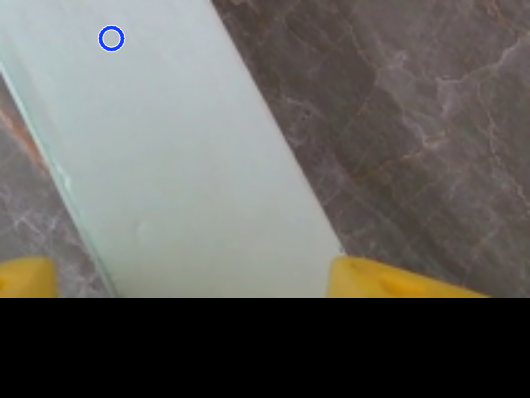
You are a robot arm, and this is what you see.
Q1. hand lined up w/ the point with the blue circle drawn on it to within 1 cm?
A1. Nope

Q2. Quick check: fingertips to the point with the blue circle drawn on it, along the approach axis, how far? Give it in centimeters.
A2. 2.6

